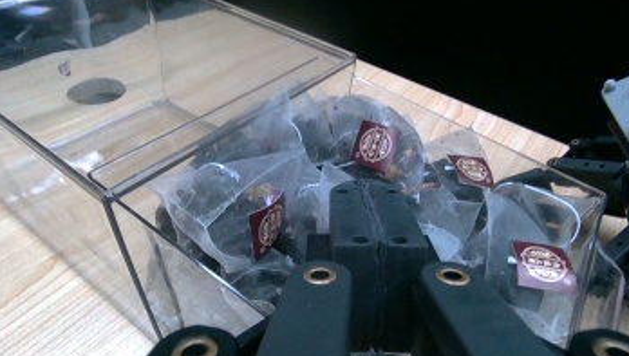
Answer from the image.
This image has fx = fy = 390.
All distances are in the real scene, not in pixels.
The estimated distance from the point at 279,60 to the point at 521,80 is 59.6 cm.
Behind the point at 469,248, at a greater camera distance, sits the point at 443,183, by 4.0 cm.
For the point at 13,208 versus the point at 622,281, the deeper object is the point at 13,208.
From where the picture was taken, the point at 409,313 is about 8.1 cm away.
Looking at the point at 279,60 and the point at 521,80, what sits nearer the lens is the point at 279,60.
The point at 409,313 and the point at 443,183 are 10.8 cm apart.
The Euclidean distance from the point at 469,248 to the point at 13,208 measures 26.5 cm.
